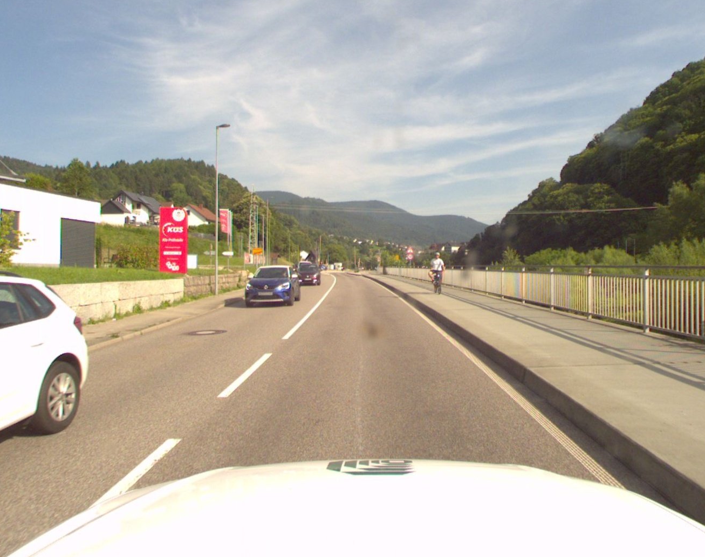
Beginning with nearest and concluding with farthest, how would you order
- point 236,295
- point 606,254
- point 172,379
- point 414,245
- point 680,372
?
point 680,372, point 172,379, point 236,295, point 414,245, point 606,254

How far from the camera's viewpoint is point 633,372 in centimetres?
601

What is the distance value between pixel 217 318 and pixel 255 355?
7119 millimetres

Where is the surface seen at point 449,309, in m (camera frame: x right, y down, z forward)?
(2.73, 0.87, 14.85)

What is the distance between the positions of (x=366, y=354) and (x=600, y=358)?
355 cm

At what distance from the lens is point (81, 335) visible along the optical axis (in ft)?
17.6

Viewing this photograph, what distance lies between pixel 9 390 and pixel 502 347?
6257mm

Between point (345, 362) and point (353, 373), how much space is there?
0.73 m

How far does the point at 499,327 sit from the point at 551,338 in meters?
1.79

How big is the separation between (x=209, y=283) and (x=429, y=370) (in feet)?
64.2

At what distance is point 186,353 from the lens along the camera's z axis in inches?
372

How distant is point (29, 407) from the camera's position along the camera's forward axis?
4.65 meters

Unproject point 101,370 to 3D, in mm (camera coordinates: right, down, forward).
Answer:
(-2723, 981, 5770)

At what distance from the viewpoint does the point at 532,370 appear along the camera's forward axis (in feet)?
21.0

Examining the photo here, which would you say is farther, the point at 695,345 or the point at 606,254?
the point at 606,254

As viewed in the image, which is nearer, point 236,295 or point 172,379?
point 172,379

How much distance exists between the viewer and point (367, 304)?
19882mm

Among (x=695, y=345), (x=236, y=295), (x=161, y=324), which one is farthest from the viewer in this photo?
(x=236, y=295)

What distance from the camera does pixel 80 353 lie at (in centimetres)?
537

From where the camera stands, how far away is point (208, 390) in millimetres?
6512

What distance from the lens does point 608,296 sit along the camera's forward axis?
1074 centimetres

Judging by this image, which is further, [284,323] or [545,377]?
[284,323]

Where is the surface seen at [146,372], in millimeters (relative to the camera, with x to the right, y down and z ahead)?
(-3041, 1370, 7855)
